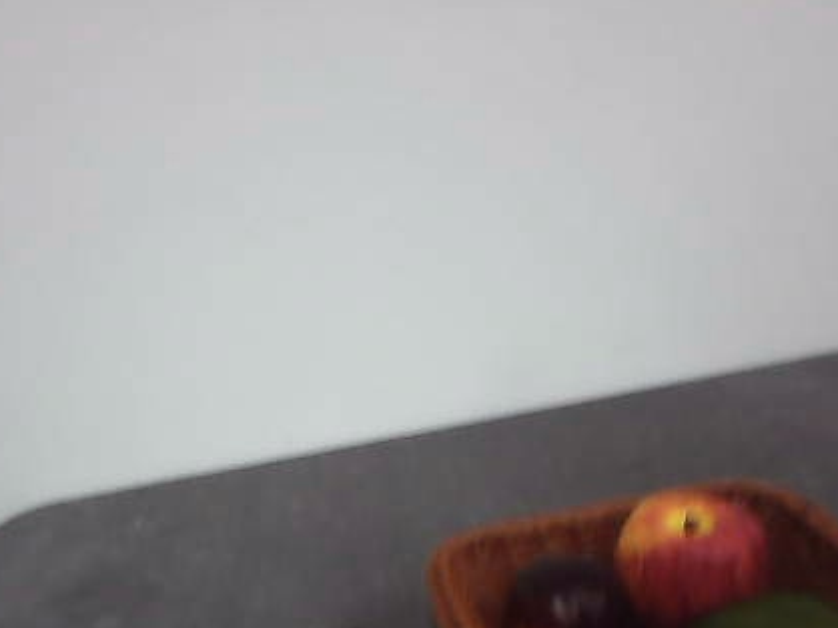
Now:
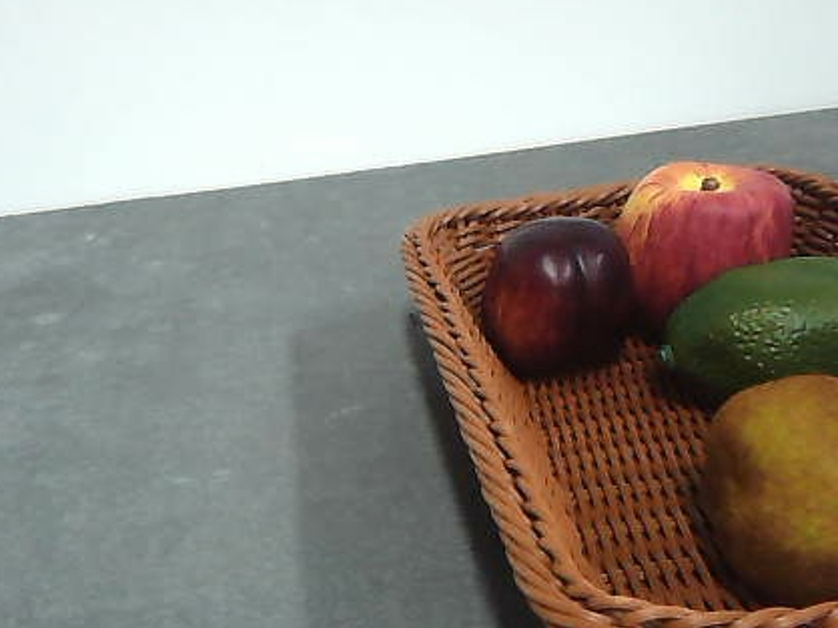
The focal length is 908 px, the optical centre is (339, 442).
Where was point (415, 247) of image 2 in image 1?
[437, 577]
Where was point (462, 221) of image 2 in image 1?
[477, 547]
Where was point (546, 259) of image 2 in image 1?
[555, 601]
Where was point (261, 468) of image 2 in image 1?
out of view
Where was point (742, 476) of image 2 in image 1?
out of view
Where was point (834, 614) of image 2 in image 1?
out of view
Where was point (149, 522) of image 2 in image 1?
out of view
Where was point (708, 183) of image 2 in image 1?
[690, 522]
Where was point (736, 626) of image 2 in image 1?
out of view
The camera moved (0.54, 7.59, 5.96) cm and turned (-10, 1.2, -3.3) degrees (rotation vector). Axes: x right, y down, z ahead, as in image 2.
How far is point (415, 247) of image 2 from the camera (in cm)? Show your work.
In image 1: (437, 577)
Lens distortion: small
With the camera's turn undone = (437, 577) rotated by (10, -1.2, 3.3) degrees = (414, 422)
Shift in y = 422 - 247 = 175 px
Pixels from centre = 422 - 442 = -20 px
Depth = (focal length * move down - pixels from centre * move ahead) / shift = (908 * 7.59 - (-20) * 5.96) / 175 = (6891.72 - (-119.2)) / 175 = 7010.92 / 175 = 40.1 cm
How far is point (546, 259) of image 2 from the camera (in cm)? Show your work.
In image 1: (555, 601)
Lens distortion: small
With the camera's turn undone = (555, 601) rotated by (10, -1.2, 3.3) degrees = (527, 452)
Shift in y = 452 - 259 = 193 px
Pixels from centre = 452 - 442 = 10 px
Depth = (focal length * move down - pixels from centre * move ahead) / shift = (908 * 7.59 - 10 * 5.96) / 193 = (6891.72 - 59.6) / 193 = 6832.12 / 193 = 35.4 cm
